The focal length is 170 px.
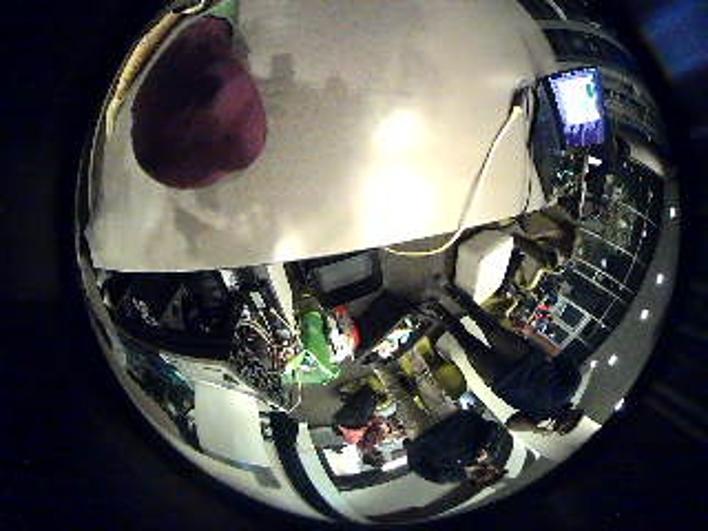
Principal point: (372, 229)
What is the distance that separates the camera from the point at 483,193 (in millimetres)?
242

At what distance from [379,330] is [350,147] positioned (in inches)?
45.16

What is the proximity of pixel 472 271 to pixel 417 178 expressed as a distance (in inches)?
49.69

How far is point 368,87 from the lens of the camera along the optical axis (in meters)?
0.129

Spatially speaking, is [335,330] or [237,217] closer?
[237,217]

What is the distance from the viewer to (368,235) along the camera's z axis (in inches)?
7.15

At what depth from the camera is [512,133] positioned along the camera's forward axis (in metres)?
0.235

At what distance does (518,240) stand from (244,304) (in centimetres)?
208.3

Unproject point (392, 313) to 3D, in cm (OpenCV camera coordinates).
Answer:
(11.6, 61.4, 103.3)

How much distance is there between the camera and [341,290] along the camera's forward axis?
0.957m

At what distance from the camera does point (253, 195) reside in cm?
12.3

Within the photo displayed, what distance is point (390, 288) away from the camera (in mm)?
1175

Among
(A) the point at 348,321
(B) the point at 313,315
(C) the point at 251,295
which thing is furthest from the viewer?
(A) the point at 348,321

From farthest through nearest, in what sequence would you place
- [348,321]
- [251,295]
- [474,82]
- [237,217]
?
[348,321], [251,295], [474,82], [237,217]

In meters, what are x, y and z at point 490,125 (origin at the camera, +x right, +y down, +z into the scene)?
(0.180, -0.152, 0.204)

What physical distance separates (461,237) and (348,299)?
3.371 feet

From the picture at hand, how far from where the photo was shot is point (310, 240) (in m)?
0.157

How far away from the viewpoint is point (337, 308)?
1.027 metres

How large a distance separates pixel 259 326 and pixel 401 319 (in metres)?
0.729

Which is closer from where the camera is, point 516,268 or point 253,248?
point 253,248

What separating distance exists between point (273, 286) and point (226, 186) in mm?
511

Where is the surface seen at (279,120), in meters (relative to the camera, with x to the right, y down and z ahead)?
(-0.079, -0.084, 0.112)

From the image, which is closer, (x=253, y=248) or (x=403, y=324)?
(x=253, y=248)
